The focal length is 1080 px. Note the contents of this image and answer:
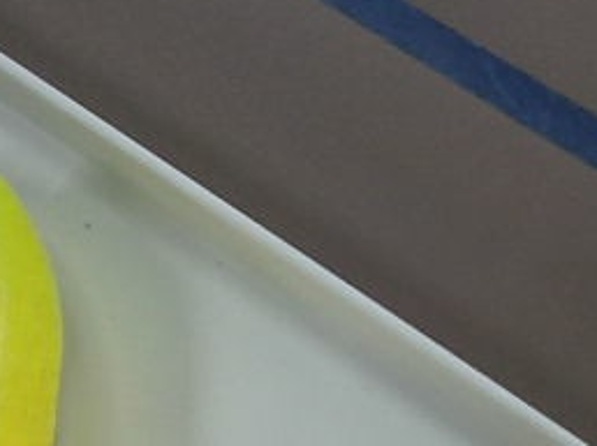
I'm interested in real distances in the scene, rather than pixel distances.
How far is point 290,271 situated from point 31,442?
6.0 cm

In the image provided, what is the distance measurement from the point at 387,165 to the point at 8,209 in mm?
75

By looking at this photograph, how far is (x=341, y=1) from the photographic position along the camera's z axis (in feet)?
0.772

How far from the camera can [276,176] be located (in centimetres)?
22.8

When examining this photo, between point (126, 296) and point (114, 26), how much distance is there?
60 millimetres

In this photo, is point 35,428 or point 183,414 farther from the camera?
point 183,414

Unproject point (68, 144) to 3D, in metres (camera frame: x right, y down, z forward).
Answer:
(-0.048, -0.016, 0.235)

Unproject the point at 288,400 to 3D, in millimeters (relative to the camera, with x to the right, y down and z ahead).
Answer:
(-2, 36, 214)

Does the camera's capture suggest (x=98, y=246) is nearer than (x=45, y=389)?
No

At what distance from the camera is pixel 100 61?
0.241m

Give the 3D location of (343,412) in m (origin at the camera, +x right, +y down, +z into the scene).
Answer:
(0.009, 0.038, 0.212)

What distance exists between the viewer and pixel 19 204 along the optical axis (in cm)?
21.6

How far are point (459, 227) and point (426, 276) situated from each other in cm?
1.2

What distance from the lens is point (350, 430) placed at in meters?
0.211

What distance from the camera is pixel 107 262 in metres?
0.228

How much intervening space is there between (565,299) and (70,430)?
0.340ft

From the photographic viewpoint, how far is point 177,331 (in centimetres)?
22.2

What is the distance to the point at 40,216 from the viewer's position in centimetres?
23.3

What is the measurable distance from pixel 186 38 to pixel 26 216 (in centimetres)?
5.4

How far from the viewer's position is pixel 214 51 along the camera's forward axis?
237 mm
